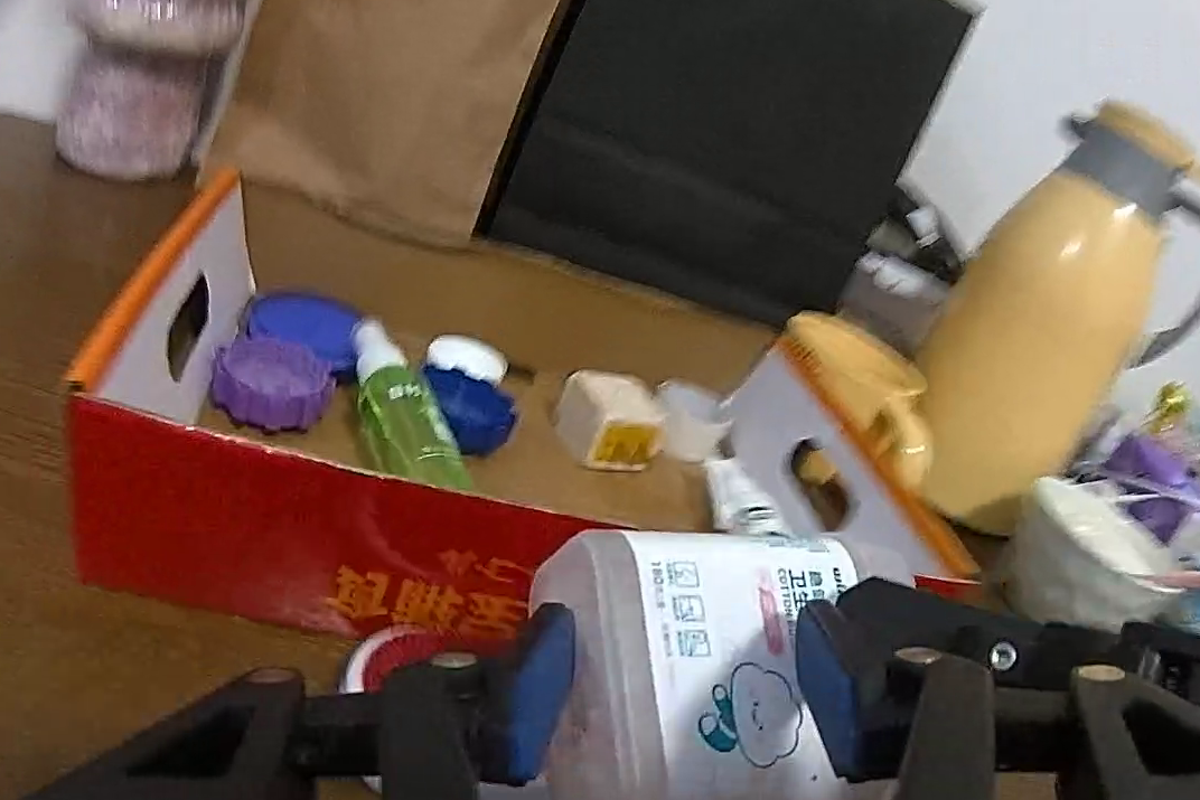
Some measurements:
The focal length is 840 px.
If the image were cropped to keep only x >= width / 2, would the green spray bottle at (405, 412) be cut out?
A. no B. yes
=> B
Would pushing the beige cube at (612, 423) away from the green spray bottle at (405, 412) send it rightward in this image?
A. yes B. no
=> A
If the beige cube at (612, 423) shifted slightly left in the frame, would the horizontal distance between the beige cube at (612, 423) and the yellow jug shrink?
A. no B. yes
=> A
If the yellow jug were knocked straight sideways toward the farther of the photo's left and right edges, which edge would it head for, right or left?
A. left B. right
=> A
Is it correct to say that the yellow jug sits farther from the camera than the green spray bottle at (405, 412)?
A. no B. yes
=> B
If the true camera distance of the yellow jug were mistakenly recorded as the distance of the green spray bottle at (405, 412), would the recorded value for the green spray bottle at (405, 412) be too low or too high?
A. too low B. too high
=> B
